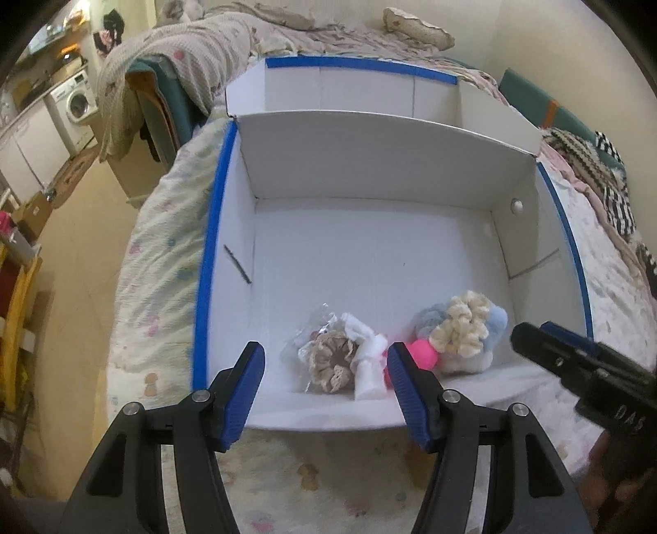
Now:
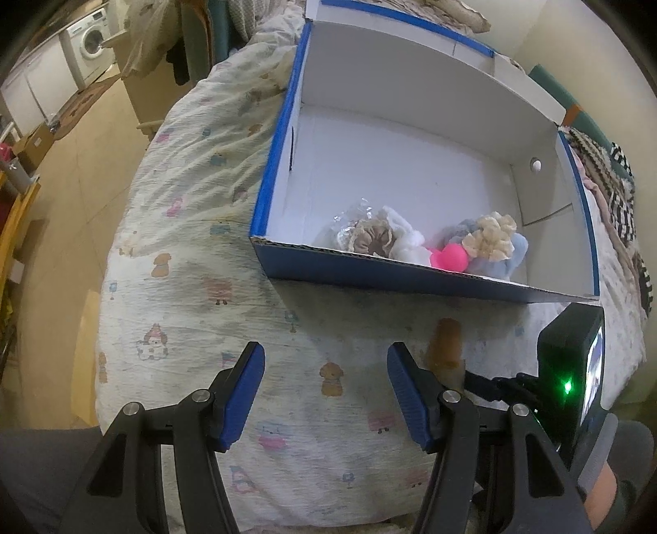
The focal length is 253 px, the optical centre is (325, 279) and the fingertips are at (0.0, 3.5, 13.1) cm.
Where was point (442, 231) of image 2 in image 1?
[413, 318]
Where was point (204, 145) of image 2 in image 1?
[170, 259]
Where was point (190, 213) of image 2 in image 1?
[167, 333]
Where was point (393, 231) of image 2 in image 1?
[354, 341]
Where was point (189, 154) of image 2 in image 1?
[158, 270]
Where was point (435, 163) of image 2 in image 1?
[402, 239]
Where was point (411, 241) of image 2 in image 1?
[370, 351]
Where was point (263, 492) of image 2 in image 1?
out of view
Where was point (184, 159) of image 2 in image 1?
[154, 275]
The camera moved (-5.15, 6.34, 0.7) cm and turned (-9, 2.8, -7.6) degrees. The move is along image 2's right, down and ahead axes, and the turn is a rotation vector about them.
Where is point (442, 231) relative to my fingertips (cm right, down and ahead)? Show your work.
Match in image 1: (413, 318)
Lens distortion: too large to triangulate
Depth by eye ~ 25.0 cm
Right of the camera ~ 12.6 cm
Down from the camera ~ -5.3 cm
From the fingertips = (right, down, depth) - fingertips = (12.6, -5.3, 25.0) - (0.0, 3.5, 13.1) = (12.6, -8.8, 11.9) cm
Between the fingers? no
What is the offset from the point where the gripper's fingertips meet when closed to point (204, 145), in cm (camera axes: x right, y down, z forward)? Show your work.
Match in image 1: (170, 259)
Lens distortion: noticeable, but triangulation still works here
Corrected for the turn = (170, 259) rotated by (9, -2.8, 7.6) degrees = (154, 194)
Shift in x = 154 - 204 = -50 px
Pixels from centre = 154 - 325 = -171 px
Depth = (focal length * move right - pixels from centre * move ahead) / shift = (253 * (-5.15) - (-171) * 0.7) / (-50) = (-1302.95 - (-119.7)) / (-50) = -1183.25 / (-50) = 23.7 cm
Right of the camera ~ -14.0 cm
Down from the camera ~ -15.4 cm
From the fingertips = (right, down, depth) - fingertips = (-14.0, -15.4, 23.7) - (0.0, 3.5, 13.1) = (-14.0, -18.9, 10.6) cm
Between the fingers? no
